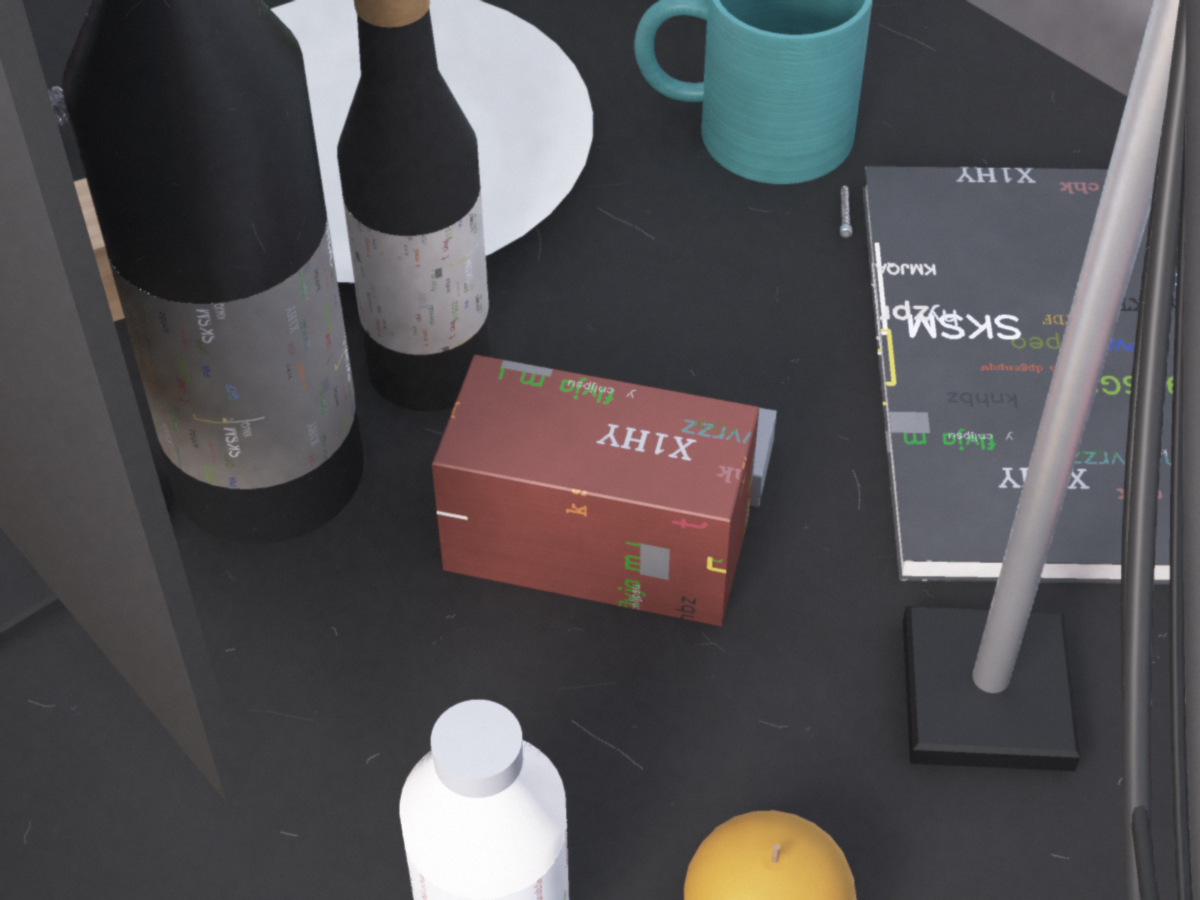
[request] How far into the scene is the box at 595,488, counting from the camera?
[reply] 794 mm
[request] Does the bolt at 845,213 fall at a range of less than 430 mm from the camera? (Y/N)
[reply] N
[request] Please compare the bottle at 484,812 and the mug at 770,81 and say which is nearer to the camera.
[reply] The bottle
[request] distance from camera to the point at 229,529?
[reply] 865 mm
